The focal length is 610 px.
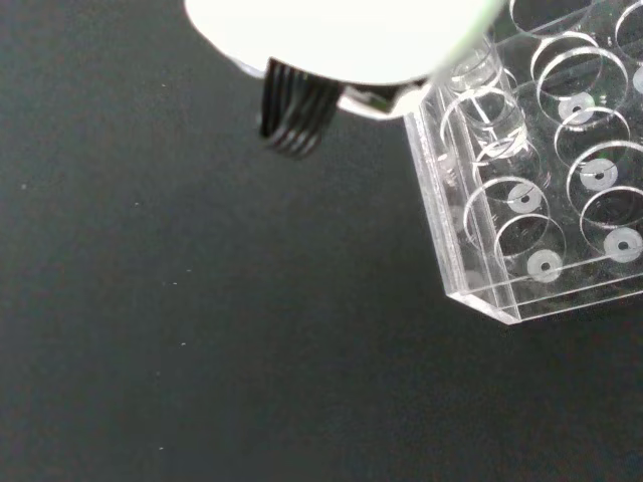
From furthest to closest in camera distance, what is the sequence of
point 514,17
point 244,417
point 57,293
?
1. point 57,293
2. point 244,417
3. point 514,17

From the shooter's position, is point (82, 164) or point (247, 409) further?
point (82, 164)

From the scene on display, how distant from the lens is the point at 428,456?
0.21m

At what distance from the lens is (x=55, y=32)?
1.146 feet

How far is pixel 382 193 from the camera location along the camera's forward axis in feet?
0.79

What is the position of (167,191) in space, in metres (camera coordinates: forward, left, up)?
(0.291, 0.074, 0.024)

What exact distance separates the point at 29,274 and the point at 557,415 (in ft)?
0.87

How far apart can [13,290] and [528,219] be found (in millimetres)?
266

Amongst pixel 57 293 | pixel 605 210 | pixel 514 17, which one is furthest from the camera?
pixel 57 293

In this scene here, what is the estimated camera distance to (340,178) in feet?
0.82

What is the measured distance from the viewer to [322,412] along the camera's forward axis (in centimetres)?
23.5

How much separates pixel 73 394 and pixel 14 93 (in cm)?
18.0

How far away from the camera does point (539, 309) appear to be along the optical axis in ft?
0.67

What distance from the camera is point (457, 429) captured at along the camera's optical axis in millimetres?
211

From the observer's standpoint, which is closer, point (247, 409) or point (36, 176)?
point (247, 409)

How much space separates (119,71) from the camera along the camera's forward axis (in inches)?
12.59

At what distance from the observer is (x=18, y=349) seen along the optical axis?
320 millimetres

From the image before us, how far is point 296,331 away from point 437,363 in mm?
59

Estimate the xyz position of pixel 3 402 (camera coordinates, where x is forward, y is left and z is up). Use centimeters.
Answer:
(31.7, 16.4, -8.2)

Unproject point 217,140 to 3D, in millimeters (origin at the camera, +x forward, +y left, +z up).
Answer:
(282, 49, 47)

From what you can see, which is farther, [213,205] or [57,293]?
[57,293]

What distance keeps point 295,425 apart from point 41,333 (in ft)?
0.50

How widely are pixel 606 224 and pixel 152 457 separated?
0.671ft
